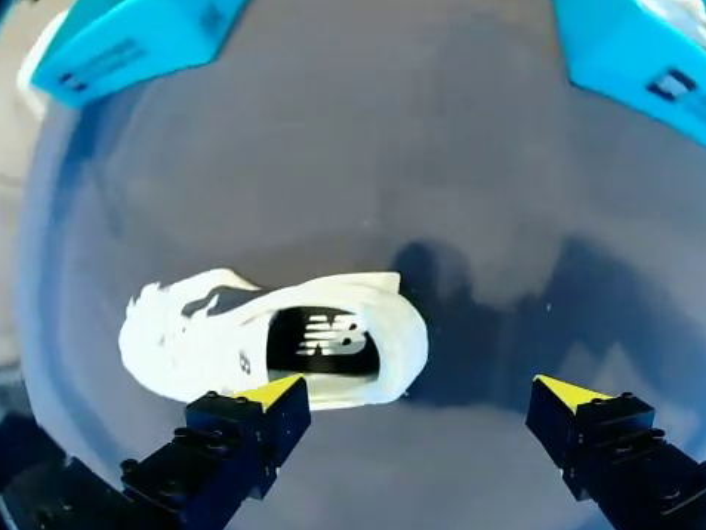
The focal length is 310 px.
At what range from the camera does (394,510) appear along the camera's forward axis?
0.251 m

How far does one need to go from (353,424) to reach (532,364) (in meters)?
0.173

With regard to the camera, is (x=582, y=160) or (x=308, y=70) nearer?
(x=582, y=160)

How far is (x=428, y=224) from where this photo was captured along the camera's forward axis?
0.829ft

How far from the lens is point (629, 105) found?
0.221 m

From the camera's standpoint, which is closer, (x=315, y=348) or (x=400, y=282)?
(x=315, y=348)

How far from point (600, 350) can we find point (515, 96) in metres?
0.270

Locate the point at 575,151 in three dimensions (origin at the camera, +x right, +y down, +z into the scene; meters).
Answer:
(0.212, -0.115, 0.234)

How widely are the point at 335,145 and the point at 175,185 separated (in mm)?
179

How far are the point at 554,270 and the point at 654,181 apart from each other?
0.615 ft

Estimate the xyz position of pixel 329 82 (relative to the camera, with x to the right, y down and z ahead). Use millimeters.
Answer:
(-31, -177, 268)

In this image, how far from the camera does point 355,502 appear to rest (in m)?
0.256

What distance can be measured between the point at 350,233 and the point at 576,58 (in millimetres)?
303

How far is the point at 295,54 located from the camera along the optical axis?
0.275 meters

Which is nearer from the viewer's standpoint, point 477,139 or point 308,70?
point 477,139

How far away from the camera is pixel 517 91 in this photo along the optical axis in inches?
9.59

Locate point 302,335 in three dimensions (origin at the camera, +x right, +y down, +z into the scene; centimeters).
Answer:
(-4.0, 5.4, 23.6)

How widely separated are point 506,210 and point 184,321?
1.012 feet

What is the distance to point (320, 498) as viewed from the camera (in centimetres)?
26.1

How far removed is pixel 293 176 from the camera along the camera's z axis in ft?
0.884

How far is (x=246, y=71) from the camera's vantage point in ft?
0.924
